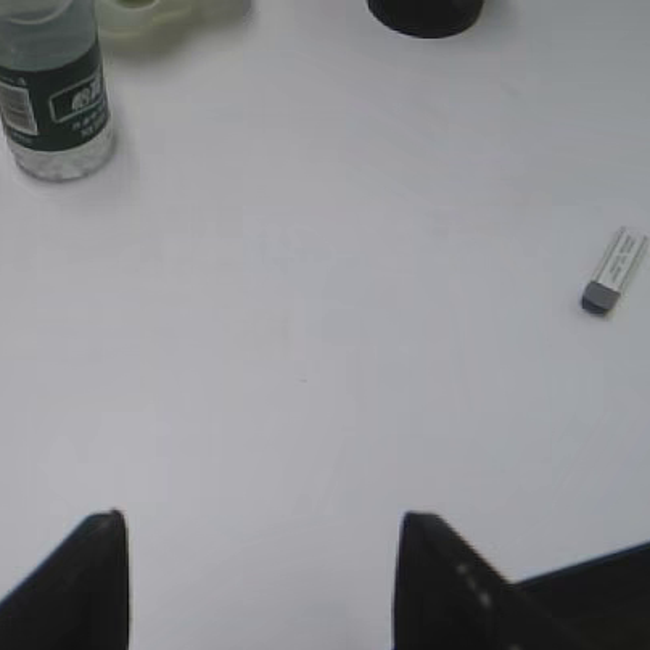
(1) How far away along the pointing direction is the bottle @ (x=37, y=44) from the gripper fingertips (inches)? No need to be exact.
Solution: 12 in
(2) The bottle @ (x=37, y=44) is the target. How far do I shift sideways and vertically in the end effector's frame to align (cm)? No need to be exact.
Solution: 10 cm left, then 8 cm up
